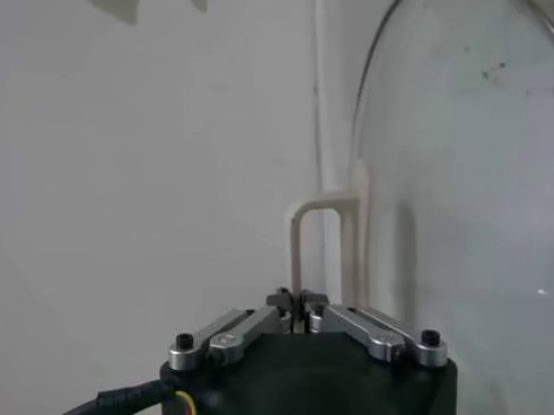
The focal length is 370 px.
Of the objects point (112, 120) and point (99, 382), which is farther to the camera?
point (99, 382)

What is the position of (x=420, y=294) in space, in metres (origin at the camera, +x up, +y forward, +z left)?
(-0.050, 0.211, -0.082)

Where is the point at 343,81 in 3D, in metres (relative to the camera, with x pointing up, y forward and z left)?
(0.127, 0.376, -0.067)

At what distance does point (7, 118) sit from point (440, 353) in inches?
27.48

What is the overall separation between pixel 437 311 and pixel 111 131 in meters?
0.565

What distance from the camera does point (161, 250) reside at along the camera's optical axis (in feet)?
2.104

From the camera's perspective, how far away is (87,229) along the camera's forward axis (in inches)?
25.05

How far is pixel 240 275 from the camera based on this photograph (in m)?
0.646

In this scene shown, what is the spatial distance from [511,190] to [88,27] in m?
0.626

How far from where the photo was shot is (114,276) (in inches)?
25.82

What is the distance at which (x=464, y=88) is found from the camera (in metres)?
0.152

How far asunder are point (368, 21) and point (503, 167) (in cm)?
20.0

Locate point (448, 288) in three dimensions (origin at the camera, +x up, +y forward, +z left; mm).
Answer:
(-39, 177, -83)

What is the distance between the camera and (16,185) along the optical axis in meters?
0.619

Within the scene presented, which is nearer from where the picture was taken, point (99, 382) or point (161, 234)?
point (161, 234)

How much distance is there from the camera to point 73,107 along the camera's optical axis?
23.12 inches

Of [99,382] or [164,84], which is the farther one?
[99,382]

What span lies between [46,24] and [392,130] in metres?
0.573

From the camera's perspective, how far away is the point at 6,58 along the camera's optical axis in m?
0.563

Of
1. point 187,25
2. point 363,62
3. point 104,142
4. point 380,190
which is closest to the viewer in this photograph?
point 380,190

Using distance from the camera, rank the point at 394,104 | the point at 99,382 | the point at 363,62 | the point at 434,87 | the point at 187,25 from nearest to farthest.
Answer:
the point at 434,87 → the point at 394,104 → the point at 363,62 → the point at 187,25 → the point at 99,382

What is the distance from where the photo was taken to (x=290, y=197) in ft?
2.005

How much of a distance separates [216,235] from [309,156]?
20.6 cm
